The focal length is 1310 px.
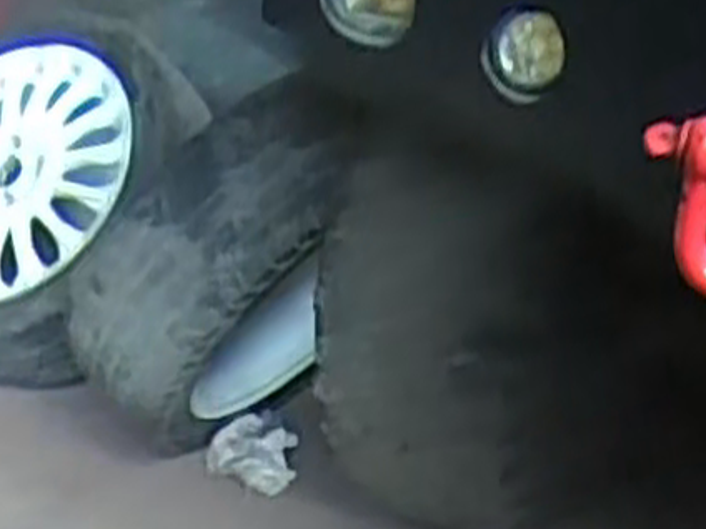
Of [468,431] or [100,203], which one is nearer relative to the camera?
[468,431]

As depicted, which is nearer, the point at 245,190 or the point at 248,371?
the point at 245,190

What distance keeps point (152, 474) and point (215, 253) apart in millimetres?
375

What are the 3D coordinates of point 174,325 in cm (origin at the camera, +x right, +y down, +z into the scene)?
(-21.1, 7.1, 153.3)

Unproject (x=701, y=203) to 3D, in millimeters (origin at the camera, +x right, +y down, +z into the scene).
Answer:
(195, -34, 734)

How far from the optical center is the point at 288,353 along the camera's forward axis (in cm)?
175.5

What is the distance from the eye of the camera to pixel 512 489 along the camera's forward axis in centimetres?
156.2

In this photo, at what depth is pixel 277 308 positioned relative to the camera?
161.5cm

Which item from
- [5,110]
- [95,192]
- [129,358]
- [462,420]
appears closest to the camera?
[462,420]

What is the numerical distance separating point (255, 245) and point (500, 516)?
44.7cm

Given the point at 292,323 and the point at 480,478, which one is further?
the point at 292,323

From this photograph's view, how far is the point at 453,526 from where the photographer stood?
1.59m

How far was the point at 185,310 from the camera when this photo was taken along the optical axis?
4.993ft

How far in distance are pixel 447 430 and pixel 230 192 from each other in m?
0.38

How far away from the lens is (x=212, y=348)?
1.58 metres

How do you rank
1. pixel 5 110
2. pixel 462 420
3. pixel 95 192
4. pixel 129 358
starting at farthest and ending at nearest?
pixel 5 110
pixel 95 192
pixel 129 358
pixel 462 420

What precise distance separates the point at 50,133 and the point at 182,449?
0.72m

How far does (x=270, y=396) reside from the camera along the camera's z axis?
1811 mm

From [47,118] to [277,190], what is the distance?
3.091ft

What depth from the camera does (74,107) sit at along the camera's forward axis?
7.290ft

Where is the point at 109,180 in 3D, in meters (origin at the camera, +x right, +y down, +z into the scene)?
(-0.395, -0.136, 2.112)

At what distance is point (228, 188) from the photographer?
153.1cm

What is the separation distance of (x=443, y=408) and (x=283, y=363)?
417mm
